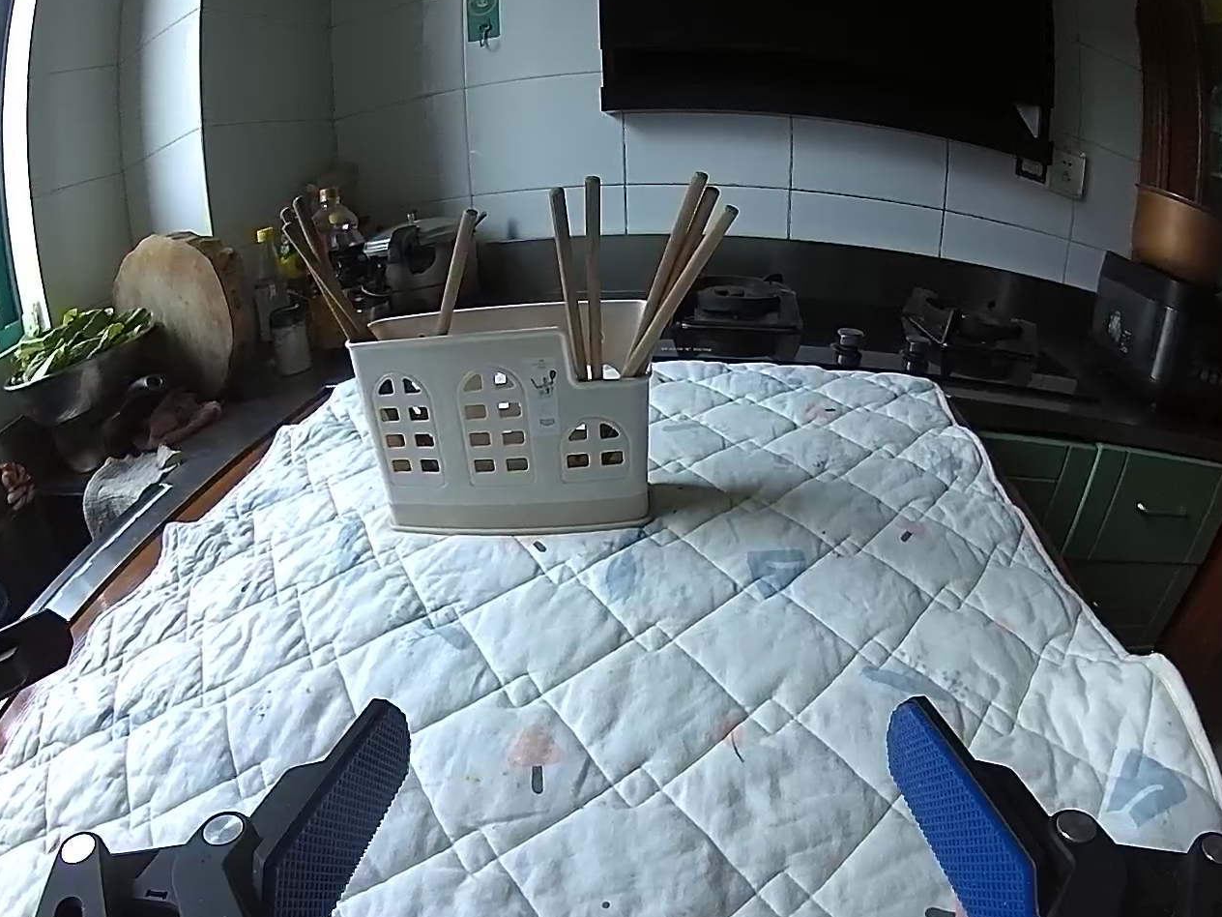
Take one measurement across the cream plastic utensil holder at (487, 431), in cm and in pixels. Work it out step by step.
True span ≈ 15.7 cm
Opposite edges: (494, 306), (510, 532)
Span in pixels = √((510 − 494)² + (532 − 306)²) = 227 px
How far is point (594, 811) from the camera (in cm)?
23.5
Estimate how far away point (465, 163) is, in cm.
102.9
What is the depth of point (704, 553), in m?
0.386
